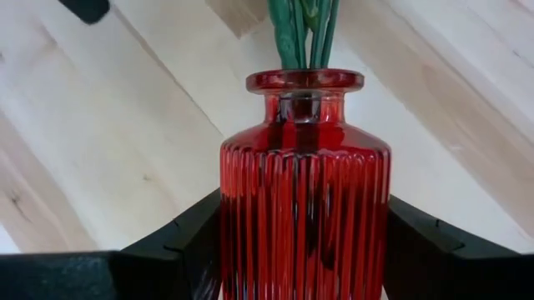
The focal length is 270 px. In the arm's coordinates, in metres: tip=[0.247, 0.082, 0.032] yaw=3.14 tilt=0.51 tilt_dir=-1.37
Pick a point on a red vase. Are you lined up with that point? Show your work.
Red vase: at (304, 166)
Spot straight below the gripper: (297, 196)
Gap right in the image: about 0.003 m
Gap up in the image: about 0.009 m
Image right, in the arm's axes = (cos(yaw), sin(yaw)) = (cos(3.14), sin(3.14)) = (-1.000, 0.002)
Image up, in the arm's axes = (-sin(yaw), cos(yaw)) = (-0.002, -1.000)
Move = gap right * image right + gap up * image up = 0.003 * (-1.000, 0.002) + 0.009 * (-0.002, -1.000) = (-0.003, -0.009) m
Goal = tip + move = (0.247, 0.082) + (-0.003, -0.009) = (0.244, 0.073) m
Length of the move = sqrt((-0.003)^2 + (-0.009)^2) = 0.009 m
Lined up (within 0.02 m)? 0.009 < 0.02, so yes
